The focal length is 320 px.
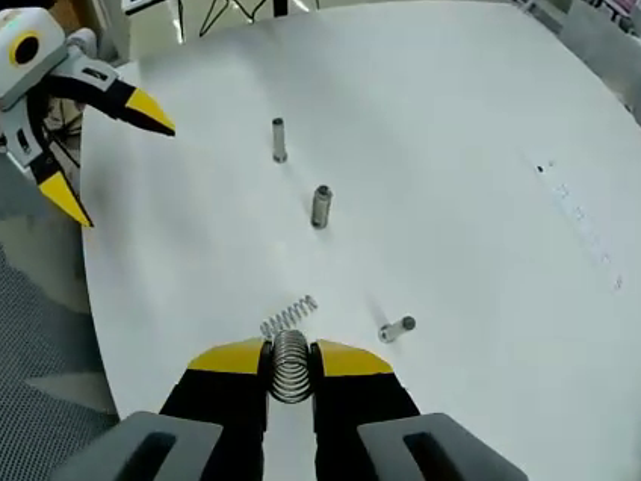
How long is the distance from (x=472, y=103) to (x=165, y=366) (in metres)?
0.523

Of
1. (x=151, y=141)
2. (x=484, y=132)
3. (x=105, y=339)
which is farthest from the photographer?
(x=484, y=132)

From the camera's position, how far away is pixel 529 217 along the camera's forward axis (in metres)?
0.343

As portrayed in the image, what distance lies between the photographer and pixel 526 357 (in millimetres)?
272

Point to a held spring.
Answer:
(287, 372)

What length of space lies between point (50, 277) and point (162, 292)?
0.134 metres

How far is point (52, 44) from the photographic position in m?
0.141

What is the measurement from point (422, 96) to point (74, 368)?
0.552 meters

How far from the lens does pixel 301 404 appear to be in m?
0.248

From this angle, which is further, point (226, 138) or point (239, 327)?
point (226, 138)

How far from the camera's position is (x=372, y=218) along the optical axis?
1.073 feet

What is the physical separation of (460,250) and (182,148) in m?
0.339

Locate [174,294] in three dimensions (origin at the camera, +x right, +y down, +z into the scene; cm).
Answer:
(-13.5, 5.4, 27.7)

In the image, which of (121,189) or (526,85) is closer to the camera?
(121,189)

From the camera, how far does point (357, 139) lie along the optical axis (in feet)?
1.216

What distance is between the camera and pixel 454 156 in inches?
14.64

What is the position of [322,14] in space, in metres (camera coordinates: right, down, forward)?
(0.016, -0.435, 0.511)

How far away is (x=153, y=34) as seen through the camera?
1.741 m
